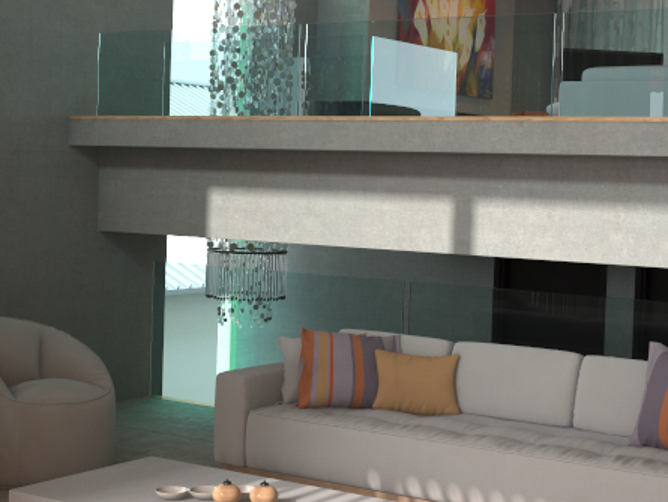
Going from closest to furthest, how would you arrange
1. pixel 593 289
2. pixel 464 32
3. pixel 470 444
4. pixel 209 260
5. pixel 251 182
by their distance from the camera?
pixel 470 444 → pixel 464 32 → pixel 251 182 → pixel 593 289 → pixel 209 260

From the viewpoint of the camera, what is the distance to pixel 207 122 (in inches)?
322

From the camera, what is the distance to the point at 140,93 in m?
8.75

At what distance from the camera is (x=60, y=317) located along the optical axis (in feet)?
29.1

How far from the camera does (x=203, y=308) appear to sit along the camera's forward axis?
9267 millimetres

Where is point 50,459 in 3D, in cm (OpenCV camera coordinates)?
(-143, 105, 676)

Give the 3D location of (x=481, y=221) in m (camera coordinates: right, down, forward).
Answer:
(0.83, -0.17, 7.46)

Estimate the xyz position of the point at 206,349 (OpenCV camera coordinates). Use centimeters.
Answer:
(-89, 68, 926)

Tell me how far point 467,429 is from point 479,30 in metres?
2.24

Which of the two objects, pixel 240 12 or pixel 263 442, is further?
pixel 240 12

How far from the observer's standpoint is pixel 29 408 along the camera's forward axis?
22.1ft

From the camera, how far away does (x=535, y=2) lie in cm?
1458

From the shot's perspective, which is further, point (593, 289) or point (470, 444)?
point (593, 289)

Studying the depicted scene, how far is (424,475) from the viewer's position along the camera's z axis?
249 inches

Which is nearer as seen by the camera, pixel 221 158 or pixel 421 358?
pixel 421 358

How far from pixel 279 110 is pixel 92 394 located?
7.12 feet

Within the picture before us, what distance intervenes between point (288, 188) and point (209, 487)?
2866 millimetres

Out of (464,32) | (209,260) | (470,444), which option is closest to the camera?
(470,444)

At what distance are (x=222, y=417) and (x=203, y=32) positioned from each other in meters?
2.70

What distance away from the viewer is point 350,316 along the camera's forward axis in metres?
8.58

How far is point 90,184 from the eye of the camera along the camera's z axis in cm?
903

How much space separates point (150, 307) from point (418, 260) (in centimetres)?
196

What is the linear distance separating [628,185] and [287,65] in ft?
7.50
